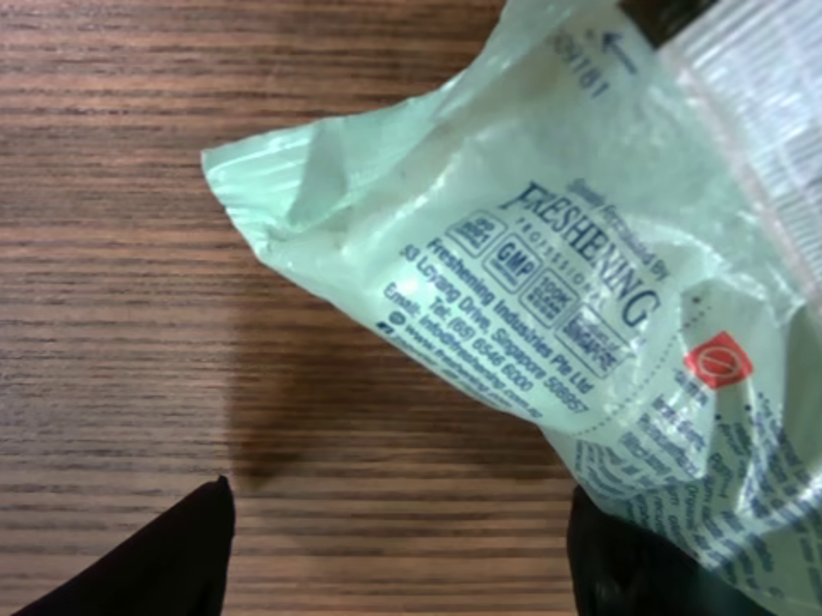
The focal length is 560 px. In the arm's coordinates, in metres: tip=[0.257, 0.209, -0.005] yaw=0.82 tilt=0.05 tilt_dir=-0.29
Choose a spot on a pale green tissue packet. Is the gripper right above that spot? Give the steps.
Pale green tissue packet: pixel (589, 225)
Spot straight below the gripper: (398, 479)
Offset right in the picture ≈ 0.022 m
Offset up in the picture ≈ 0.054 m
Picture right, in the arm's axes = (cos(yaw), sin(yaw)) = (cos(0.82), sin(0.82)) = (0.682, 0.731)
Picture up, in the arm's axes = (-sin(yaw), cos(yaw)) = (-0.731, 0.682)
Move = offset right * picture right + offset up * picture up = 0.022 * (0.682, 0.731) + 0.054 * (-0.731, 0.682) = (-0.024, 0.053) m
New position = tip + move = (0.257, 0.209) + (-0.024, 0.053) = (0.233, 0.262) m
Distance to move = sqrt((-0.024)^2 + 0.053^2) = 0.058 m
Lined up (within 0.02 m)? 0.058 >= 0.02, so no
